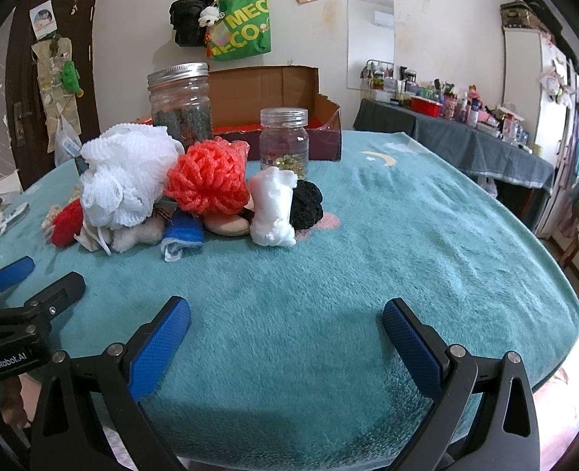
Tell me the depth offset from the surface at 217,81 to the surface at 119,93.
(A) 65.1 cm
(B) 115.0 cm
(A)
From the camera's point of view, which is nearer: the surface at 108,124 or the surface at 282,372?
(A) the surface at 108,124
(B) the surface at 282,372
(B)
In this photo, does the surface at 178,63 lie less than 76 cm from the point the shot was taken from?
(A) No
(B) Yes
(A)
